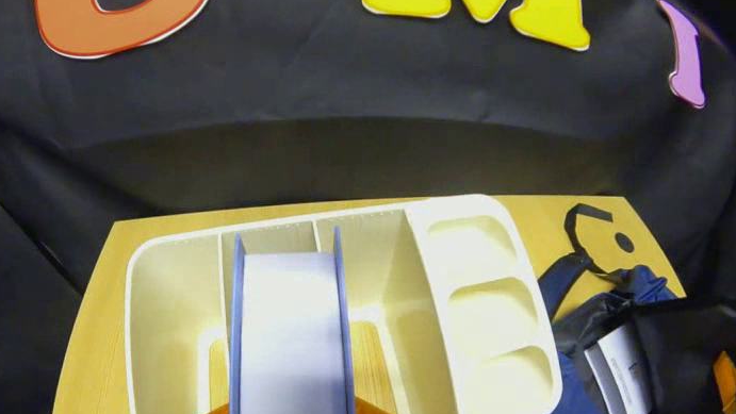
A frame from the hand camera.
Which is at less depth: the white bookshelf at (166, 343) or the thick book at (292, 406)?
The thick book.
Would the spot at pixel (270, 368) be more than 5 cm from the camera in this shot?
Yes.
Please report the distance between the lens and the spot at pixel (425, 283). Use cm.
27.4 cm.
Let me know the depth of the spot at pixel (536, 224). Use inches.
22.8 in.
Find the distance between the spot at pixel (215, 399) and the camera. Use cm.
28.2 cm.
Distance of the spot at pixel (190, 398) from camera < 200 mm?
No.
